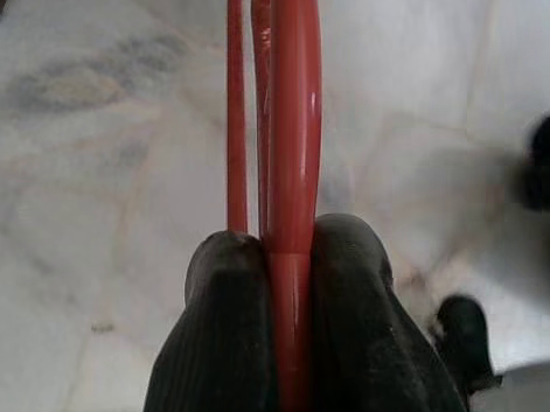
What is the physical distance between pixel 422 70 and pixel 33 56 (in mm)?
535

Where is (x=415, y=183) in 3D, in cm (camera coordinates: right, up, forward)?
(19.1, 3.0, 65.6)

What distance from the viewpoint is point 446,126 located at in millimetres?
661

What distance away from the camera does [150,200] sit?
2.091 ft

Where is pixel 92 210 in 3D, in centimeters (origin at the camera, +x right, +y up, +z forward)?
(-25.2, -0.7, 63.4)

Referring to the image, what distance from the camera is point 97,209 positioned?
63.5cm

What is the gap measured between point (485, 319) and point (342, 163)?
29.0 centimetres

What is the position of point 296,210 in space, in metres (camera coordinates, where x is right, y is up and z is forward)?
(0.003, -0.001, 0.078)

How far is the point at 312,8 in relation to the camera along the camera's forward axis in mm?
83

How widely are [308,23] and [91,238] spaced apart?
61.5 cm

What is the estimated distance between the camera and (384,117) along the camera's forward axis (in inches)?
25.80

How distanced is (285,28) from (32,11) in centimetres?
68.5

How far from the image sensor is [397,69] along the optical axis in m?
0.657

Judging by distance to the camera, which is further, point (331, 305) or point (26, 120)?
point (26, 120)

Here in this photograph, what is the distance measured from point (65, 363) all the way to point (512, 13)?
787 millimetres

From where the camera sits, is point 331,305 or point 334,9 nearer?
point 331,305

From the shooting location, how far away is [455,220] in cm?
66.0

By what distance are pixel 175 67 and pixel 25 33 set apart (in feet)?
0.702

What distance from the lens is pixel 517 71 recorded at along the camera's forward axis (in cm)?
66.8

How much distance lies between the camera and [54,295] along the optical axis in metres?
0.633
